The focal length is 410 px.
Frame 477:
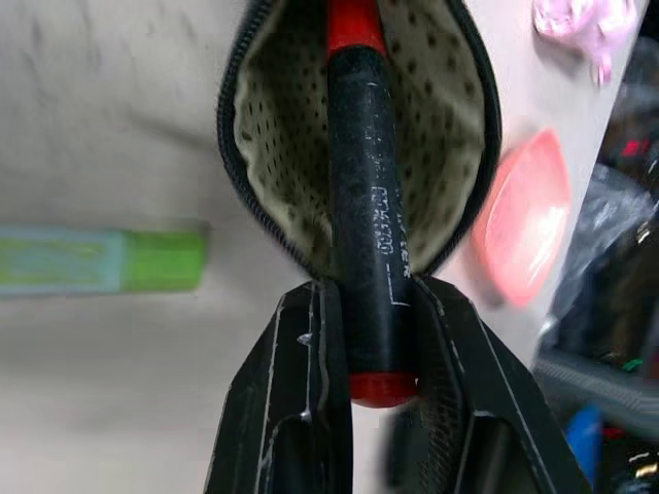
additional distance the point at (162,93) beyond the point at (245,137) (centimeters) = 5.0
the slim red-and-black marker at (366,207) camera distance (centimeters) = 9.9
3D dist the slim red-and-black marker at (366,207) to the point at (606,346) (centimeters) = 101.6
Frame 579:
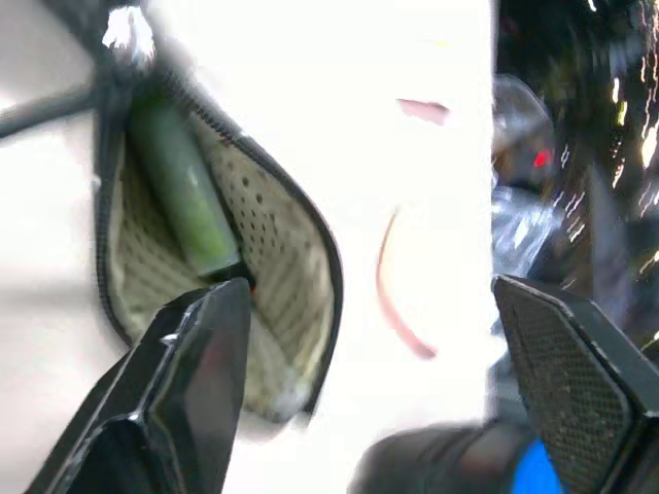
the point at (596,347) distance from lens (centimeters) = 6.4
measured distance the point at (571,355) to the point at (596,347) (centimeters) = 0.6
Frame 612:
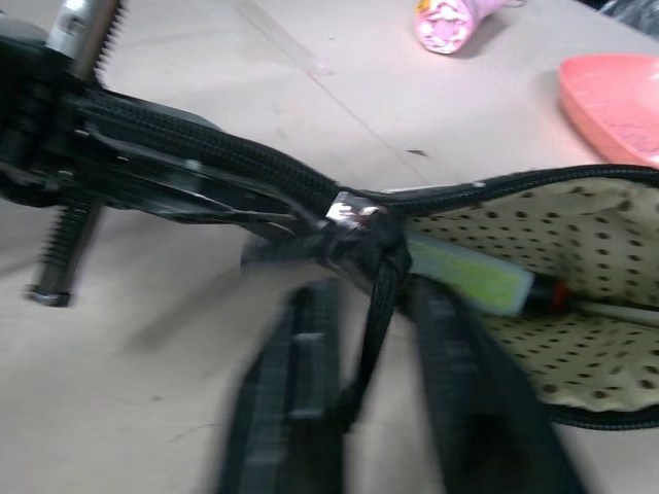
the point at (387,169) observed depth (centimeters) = 28.2
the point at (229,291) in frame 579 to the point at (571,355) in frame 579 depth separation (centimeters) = 2.1
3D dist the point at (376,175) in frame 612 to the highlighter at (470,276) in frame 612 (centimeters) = 14.1
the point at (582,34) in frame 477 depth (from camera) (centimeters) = 36.5
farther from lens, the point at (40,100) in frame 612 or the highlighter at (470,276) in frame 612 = highlighter at (470,276) in frame 612
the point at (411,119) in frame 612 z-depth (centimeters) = 32.2
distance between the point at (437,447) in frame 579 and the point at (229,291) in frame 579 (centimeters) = 32.0
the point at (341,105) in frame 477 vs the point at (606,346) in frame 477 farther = point at (606,346) in frame 477
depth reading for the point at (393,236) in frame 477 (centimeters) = 9.7
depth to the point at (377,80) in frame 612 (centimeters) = 35.1
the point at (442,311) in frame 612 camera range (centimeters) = 8.1
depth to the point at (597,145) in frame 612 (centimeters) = 31.7
